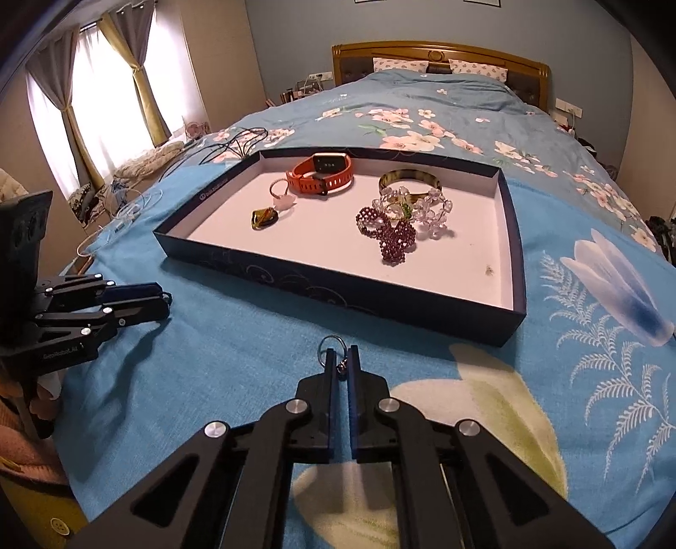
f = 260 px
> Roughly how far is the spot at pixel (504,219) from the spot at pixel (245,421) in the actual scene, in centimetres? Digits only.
22.8
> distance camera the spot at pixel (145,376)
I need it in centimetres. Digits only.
13.7
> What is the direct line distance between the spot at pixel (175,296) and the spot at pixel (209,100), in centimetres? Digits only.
255.8
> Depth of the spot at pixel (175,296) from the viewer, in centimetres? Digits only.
18.3
